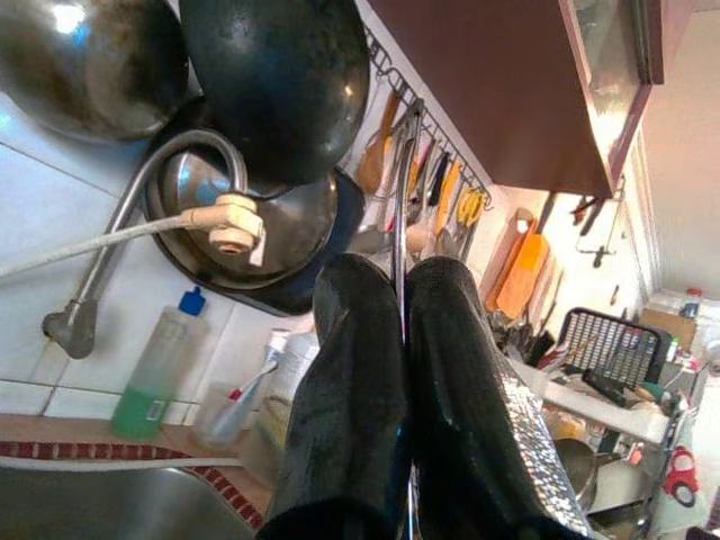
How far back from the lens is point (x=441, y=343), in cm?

6.7 cm

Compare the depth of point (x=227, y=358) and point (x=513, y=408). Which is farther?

point (x=227, y=358)

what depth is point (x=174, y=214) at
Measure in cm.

52.5 cm

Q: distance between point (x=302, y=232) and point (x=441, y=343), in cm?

58.8 cm

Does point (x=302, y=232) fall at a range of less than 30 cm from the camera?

no

